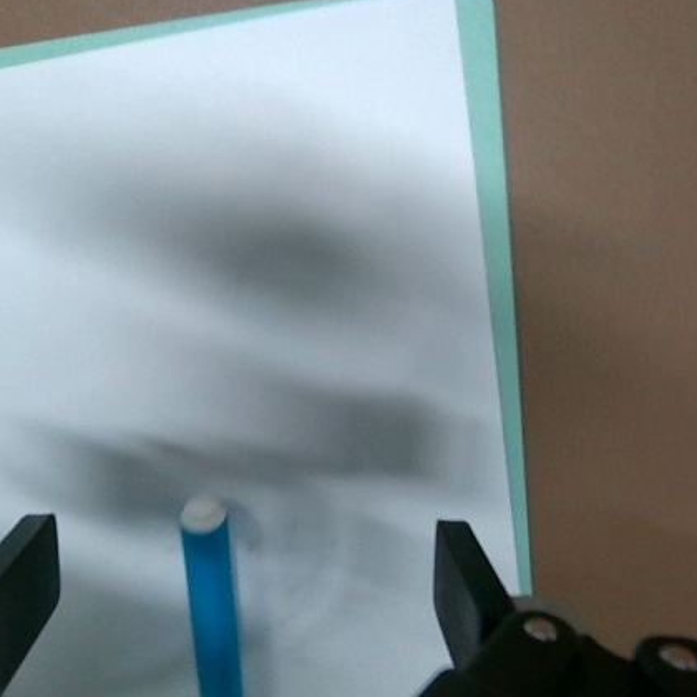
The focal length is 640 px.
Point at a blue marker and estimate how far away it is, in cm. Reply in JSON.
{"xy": [208, 596], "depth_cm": 20.8}
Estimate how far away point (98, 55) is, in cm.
18.8
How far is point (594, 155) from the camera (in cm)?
19.1
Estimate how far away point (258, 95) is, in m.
0.189
